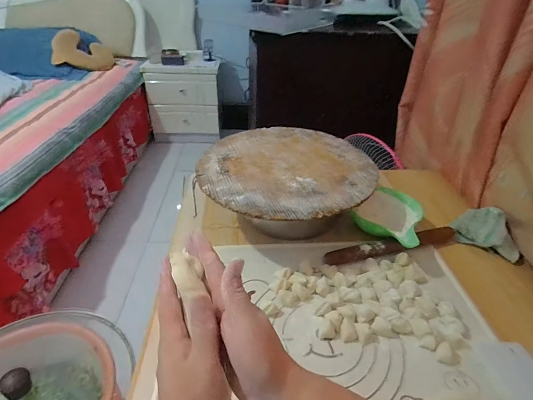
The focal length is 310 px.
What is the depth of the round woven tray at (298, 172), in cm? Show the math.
Edge pixels: (195, 172), (379, 172)
Real size ≈ 38.2 cm
Apparent size = 379 - 195 = 184 px
Distance from the camera = focal length × real size / apparent size = 310 × 38.2 / 184 = 64.4 cm
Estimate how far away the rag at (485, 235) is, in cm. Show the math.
Edge pixels: (449, 225), (520, 253)
Real size ≈ 15.4 cm
Apparent size = √((520 - 449)² + (253 - 225)²) = 76 px
Distance from the camera = focal length × real size / apparent size = 310 × 15.4 / 76 = 62.8 cm
